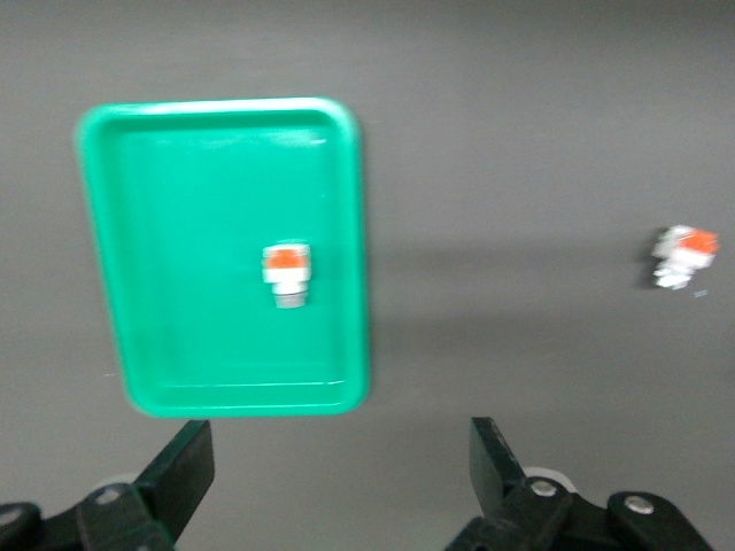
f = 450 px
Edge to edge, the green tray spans 26.8 cm.
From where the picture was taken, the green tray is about 45.5 cm away.
